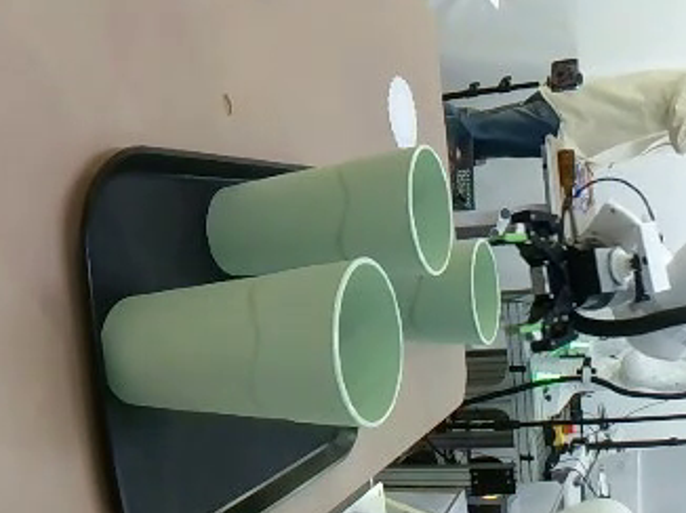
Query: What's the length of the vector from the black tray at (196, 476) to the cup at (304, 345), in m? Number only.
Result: 0.21
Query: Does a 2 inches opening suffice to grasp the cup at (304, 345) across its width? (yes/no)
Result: no
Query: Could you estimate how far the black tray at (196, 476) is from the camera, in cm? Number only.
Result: 51
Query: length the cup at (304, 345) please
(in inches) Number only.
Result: 7
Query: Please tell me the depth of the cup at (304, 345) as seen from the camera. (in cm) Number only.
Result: 35
